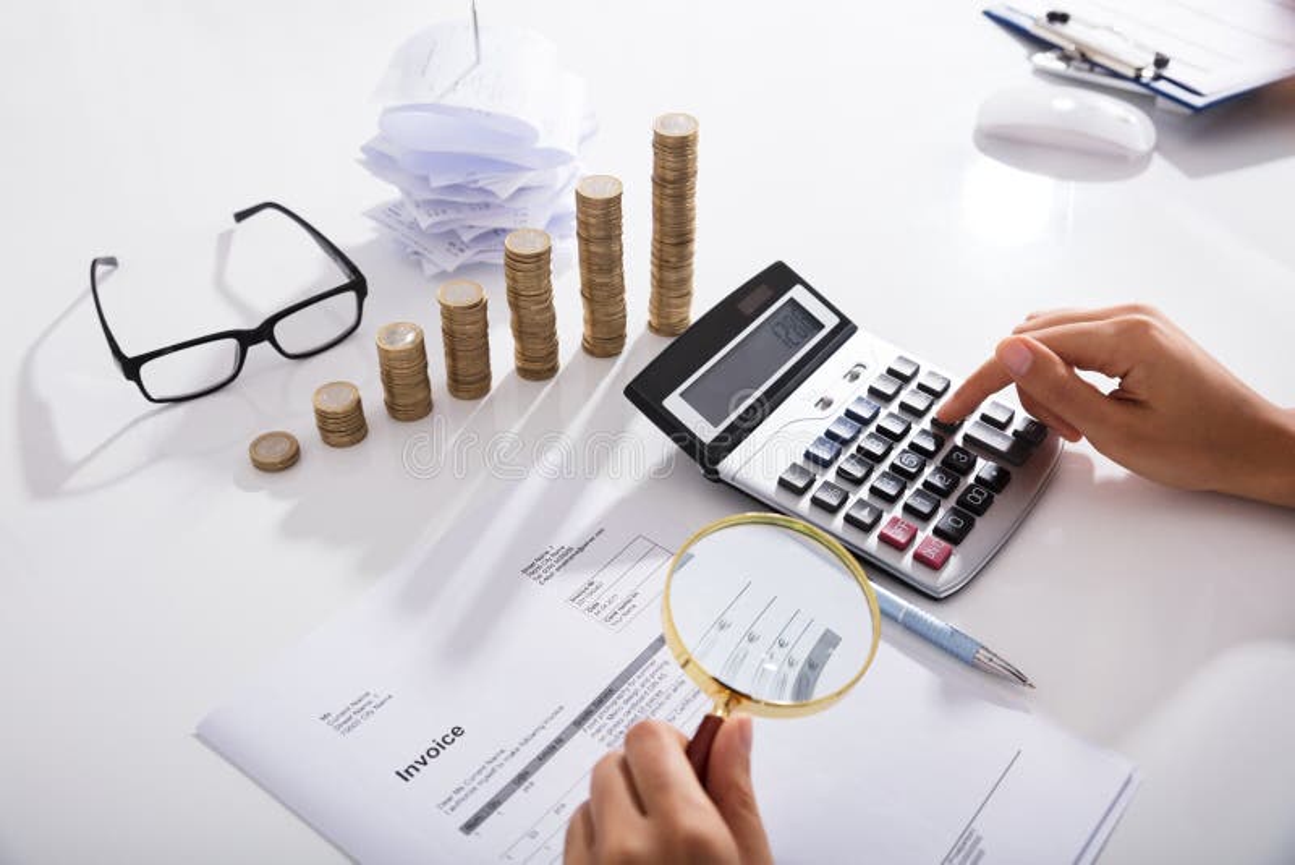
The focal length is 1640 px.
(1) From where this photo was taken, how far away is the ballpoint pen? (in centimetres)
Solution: 69.0 cm
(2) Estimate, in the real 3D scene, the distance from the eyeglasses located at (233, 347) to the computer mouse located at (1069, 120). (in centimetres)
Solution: 50.5 cm
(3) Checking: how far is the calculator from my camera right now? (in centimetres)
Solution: 76.1 cm
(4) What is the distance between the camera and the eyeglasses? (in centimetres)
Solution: 84.1 cm
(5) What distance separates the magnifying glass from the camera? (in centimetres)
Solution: 63.7 cm
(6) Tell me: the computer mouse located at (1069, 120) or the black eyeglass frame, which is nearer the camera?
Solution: the black eyeglass frame
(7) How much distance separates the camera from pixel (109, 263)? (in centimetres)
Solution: 88.2 cm
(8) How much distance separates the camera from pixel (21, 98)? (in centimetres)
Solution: 103.8 cm
